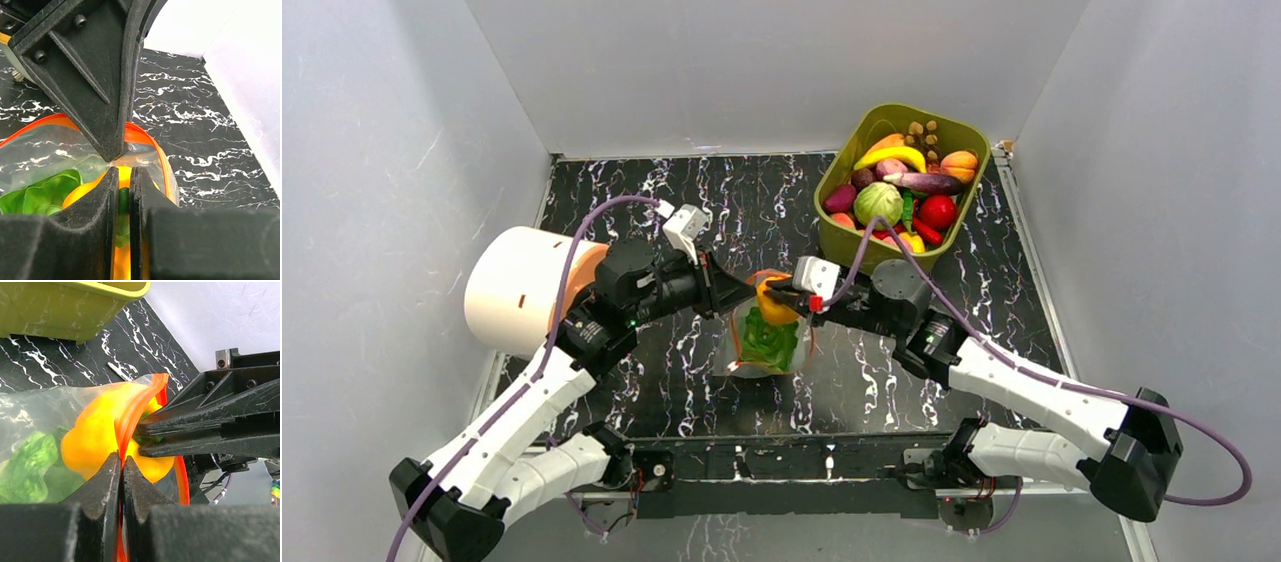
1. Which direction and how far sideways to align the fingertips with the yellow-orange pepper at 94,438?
Should be 1.7cm to the left.
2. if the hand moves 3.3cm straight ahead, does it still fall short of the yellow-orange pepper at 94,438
no
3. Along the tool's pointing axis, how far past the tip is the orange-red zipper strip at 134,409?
1.8cm more.
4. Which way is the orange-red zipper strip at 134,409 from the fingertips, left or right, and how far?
Estimate: 0.7cm to the right.
